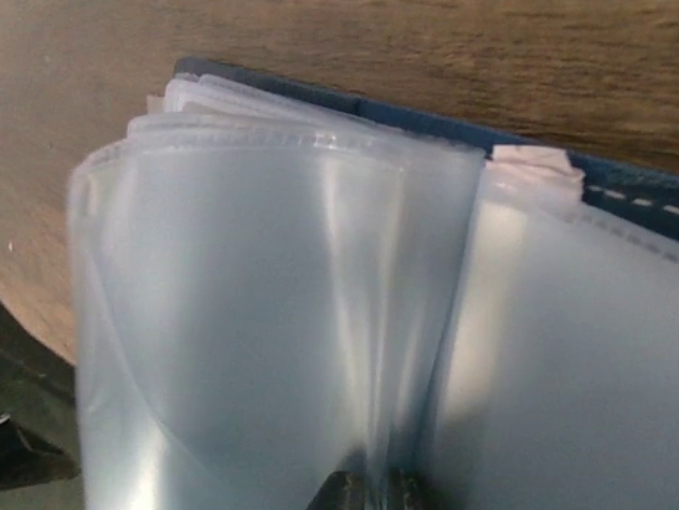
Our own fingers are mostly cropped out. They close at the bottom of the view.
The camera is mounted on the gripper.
Q: How far should you strafe to line up with the navy cover seen at (663, 197)? Answer in mm.
A: Around 31 mm right.
